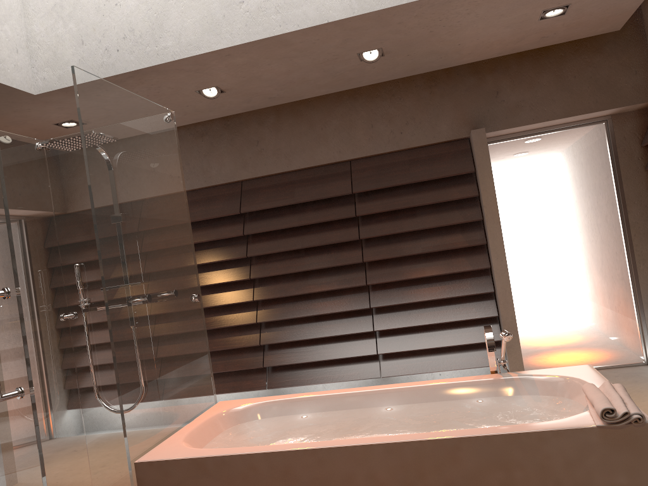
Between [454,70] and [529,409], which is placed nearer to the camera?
[529,409]

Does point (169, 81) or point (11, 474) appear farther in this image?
point (169, 81)

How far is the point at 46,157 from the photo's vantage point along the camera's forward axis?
3.45 m

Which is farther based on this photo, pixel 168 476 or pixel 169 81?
pixel 169 81

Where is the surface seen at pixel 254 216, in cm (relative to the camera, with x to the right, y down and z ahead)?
(-60, -23, 484)

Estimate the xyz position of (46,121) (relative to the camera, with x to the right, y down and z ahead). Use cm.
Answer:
(-201, -88, 406)

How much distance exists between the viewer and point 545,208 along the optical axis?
4.60 metres

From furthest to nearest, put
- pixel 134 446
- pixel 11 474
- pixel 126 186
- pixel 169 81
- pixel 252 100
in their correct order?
pixel 252 100 > pixel 169 81 > pixel 126 186 > pixel 134 446 > pixel 11 474

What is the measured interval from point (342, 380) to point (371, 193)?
156 centimetres

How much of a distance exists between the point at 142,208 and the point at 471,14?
2170 mm

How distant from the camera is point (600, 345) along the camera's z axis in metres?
4.51

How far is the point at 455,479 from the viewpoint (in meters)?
2.06

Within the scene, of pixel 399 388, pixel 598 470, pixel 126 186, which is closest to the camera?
pixel 598 470

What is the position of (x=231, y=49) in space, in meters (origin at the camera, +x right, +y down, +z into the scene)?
(-0.53, -1.12, 3.26)

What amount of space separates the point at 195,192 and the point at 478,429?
3597 mm

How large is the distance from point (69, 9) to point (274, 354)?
2960mm

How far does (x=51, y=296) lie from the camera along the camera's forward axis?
3.32 meters

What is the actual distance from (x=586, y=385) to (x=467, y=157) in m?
2.51

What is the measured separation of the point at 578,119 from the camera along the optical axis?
446 cm

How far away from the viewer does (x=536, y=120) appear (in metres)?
4.33

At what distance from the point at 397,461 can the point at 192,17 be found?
2638 millimetres

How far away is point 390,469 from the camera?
6.95 ft

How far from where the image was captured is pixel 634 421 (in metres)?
1.91
